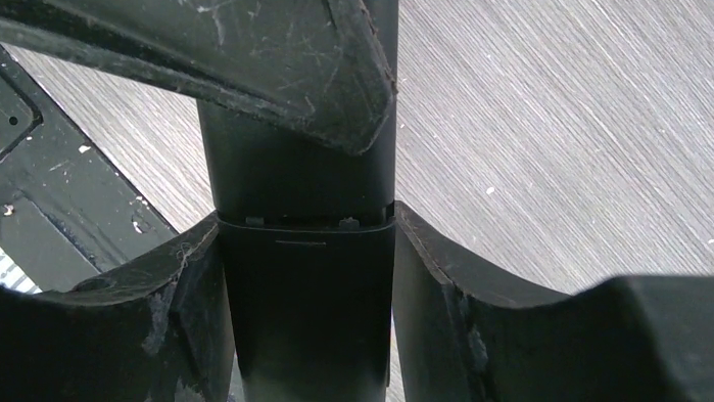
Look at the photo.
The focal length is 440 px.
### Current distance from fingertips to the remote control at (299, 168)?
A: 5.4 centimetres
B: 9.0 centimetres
A

